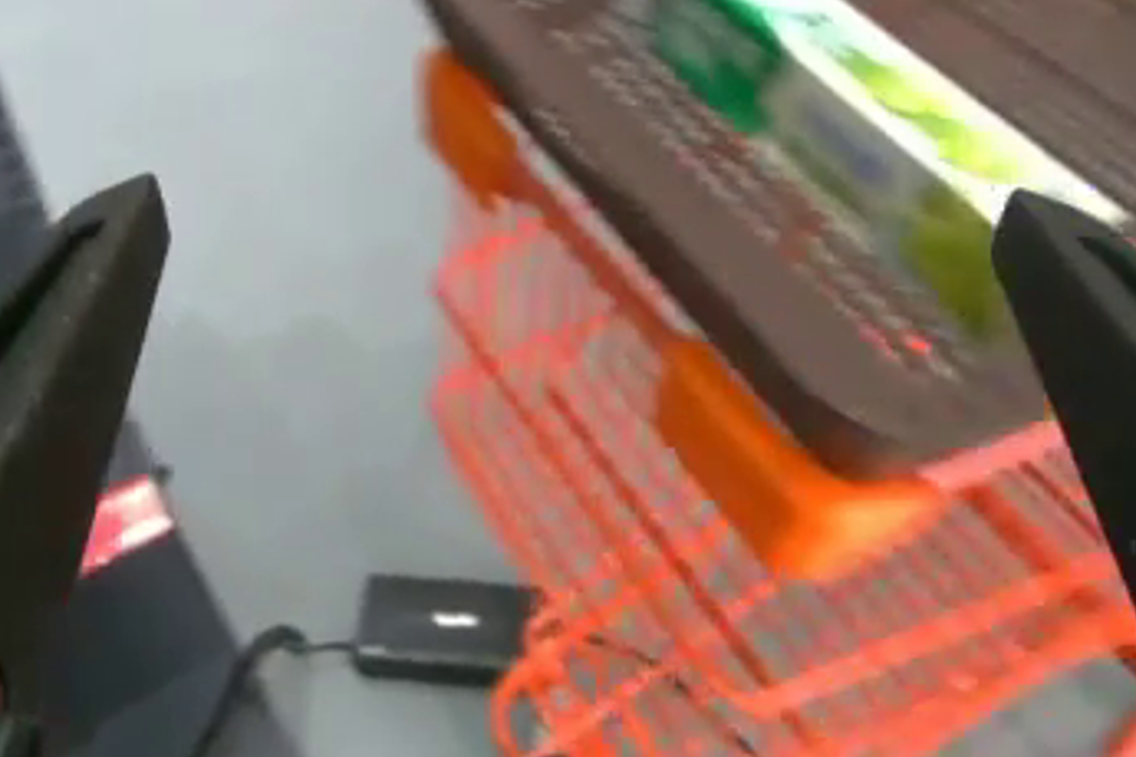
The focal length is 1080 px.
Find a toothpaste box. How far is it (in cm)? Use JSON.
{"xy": [768, 47], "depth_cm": 38.1}
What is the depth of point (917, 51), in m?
0.420
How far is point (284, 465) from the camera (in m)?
1.114
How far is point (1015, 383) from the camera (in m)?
0.250
